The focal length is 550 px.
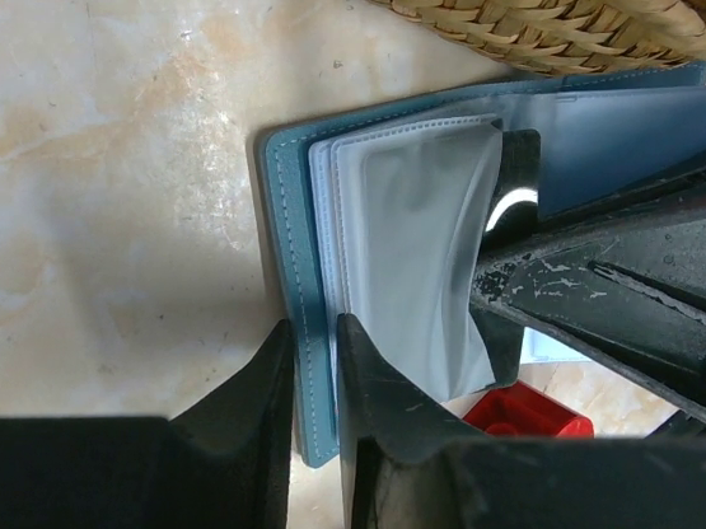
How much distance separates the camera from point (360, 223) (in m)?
0.143

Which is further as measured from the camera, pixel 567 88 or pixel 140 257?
pixel 567 88

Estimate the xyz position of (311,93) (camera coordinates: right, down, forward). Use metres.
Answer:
(-0.011, -0.042, 0.135)

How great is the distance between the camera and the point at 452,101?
0.518ft

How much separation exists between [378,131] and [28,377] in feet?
0.324

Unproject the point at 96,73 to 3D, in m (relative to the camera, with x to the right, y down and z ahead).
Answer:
(-0.051, -0.038, 0.104)

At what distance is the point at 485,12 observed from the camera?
119mm

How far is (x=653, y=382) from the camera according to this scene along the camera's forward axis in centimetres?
15.2

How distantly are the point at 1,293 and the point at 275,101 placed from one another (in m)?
0.073

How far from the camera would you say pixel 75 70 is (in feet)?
0.333

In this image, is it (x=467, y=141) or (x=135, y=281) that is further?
(x=467, y=141)

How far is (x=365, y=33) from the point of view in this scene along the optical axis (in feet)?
0.456

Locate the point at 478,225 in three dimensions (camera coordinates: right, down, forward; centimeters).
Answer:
(3.7, -1.2, 16.8)

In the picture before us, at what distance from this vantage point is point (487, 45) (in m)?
0.139

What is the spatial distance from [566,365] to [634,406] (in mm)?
97

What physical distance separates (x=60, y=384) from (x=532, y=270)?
0.125 metres

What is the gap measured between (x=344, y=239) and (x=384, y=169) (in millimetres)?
21

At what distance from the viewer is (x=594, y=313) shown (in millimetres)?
158

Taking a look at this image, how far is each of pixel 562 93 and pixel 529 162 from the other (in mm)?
21

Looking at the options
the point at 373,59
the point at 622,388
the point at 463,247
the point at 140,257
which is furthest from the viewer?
the point at 622,388

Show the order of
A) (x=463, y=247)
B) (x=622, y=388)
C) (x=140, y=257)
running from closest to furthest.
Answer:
(x=140, y=257)
(x=463, y=247)
(x=622, y=388)

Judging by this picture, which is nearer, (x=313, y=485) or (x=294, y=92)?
(x=294, y=92)

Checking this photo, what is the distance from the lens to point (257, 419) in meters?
0.080
